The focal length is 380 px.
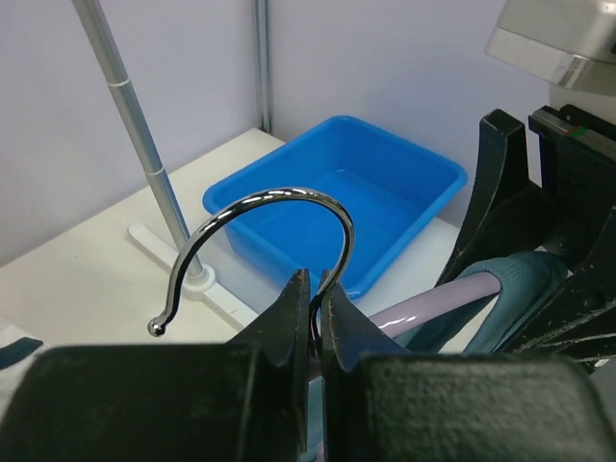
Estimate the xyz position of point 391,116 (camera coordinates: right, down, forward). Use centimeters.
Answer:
(16.0, -23.4, 76.4)

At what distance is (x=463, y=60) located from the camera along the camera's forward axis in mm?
616

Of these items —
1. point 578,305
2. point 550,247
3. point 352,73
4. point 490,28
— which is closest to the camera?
point 578,305

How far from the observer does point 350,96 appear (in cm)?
80.1

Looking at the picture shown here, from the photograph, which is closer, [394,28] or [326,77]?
[394,28]

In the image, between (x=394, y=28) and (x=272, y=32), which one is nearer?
(x=394, y=28)

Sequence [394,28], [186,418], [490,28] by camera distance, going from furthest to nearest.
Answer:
[394,28] → [490,28] → [186,418]

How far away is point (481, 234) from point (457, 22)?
0.53m

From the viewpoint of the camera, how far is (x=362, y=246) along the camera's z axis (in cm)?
70.6

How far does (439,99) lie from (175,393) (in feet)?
2.42

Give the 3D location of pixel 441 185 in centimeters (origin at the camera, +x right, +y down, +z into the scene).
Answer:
(24.8, -9.0, 72.4)

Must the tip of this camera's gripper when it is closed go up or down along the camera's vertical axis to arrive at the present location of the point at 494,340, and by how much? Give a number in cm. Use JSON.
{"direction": "down", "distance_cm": 3.2}

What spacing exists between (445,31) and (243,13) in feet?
1.44

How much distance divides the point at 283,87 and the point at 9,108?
1.803 feet

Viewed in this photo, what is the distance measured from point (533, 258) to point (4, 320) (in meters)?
0.57

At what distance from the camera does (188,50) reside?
2.439ft

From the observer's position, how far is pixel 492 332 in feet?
0.57

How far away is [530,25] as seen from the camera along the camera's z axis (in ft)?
0.40

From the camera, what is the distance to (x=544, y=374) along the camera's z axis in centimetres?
3.2

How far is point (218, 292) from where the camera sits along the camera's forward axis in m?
0.60

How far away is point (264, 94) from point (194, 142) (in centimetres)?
22.1

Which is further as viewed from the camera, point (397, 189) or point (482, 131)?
point (397, 189)

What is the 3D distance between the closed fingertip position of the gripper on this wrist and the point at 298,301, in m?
0.04

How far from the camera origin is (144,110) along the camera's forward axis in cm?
73.0

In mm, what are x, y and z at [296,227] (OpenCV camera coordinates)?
(-31, -8, 734)

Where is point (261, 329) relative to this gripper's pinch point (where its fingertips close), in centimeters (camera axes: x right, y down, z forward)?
(-1.3, 0.4, -6.1)

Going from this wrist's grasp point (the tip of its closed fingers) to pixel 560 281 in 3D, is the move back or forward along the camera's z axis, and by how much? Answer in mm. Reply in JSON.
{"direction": "forward", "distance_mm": 33}
